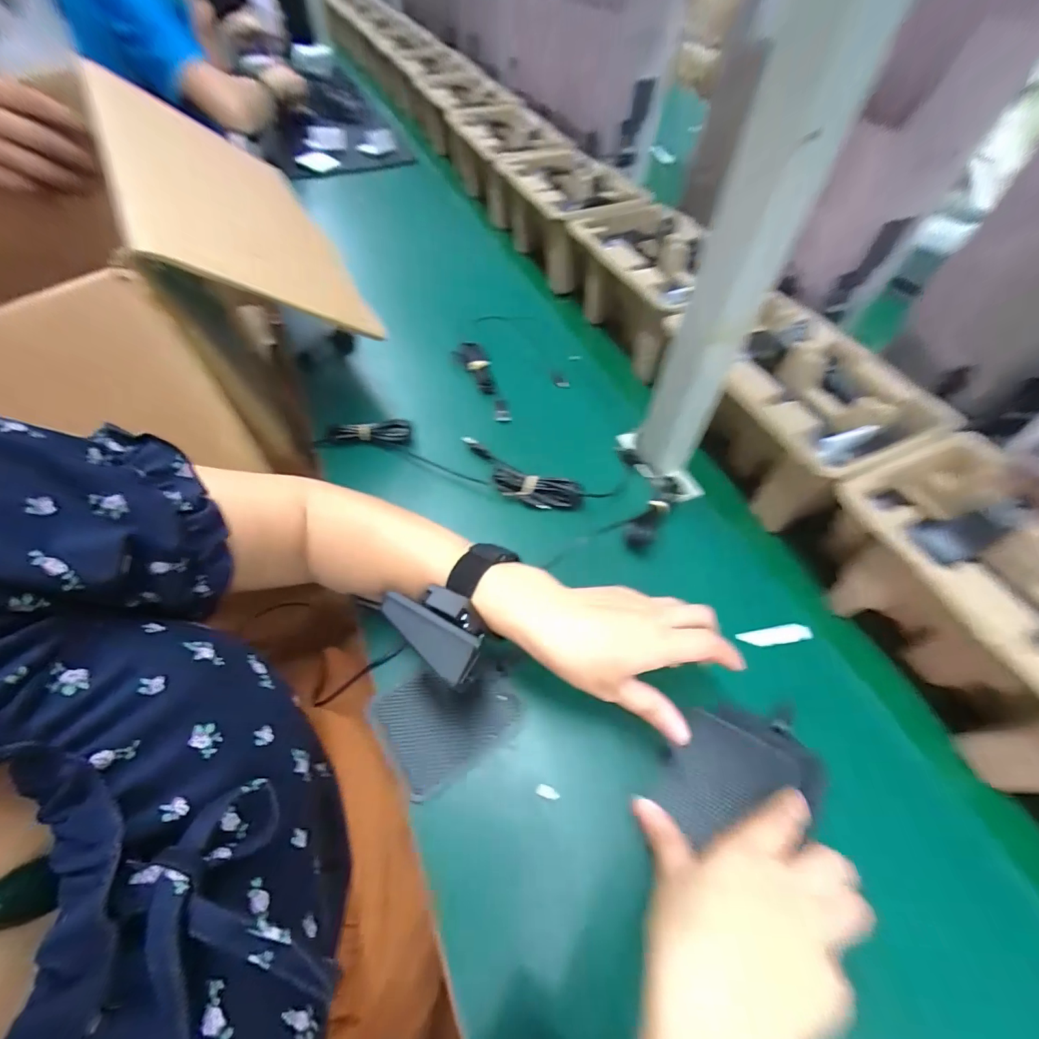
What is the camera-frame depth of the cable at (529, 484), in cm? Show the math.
Edges: (463, 443), (585, 494)
True size across the view: about 13.1 cm
Apparent size = sqrt((585 - 463)^2 + (494 - 443)^2) = 132 px
Focal length: about 450 px
Depth = focal length * true size / apparent size = 450 * 13.1 / 132 = 44.7 cm
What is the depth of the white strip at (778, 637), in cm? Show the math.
Edges: (738, 641), (810, 628)
True size across the view: about 6.0 cm
Apparent size = sqrt((810 - 738)^2 + (641 - 628)^2) = 73 px
Depth = focal length * true size / apparent size = 450 * 6.0 / 73 = 37.0 cm
